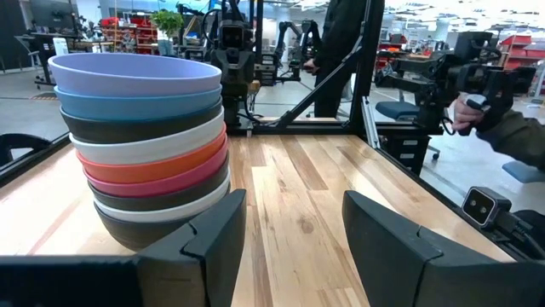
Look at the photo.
Give the along-axis distance from the fingertip plane to the black bowl seen at [94, 131]. Give it in cm.
Answer: 11.2
how far is the black bowl seen at [94, 131] off the gripper centerline, left or right, in cm?
Answer: left by 15.3
How far do the fingertips need to slide left or right to match up with the blue bowl seen at [86, 107], in cm?
Answer: left by 15.4
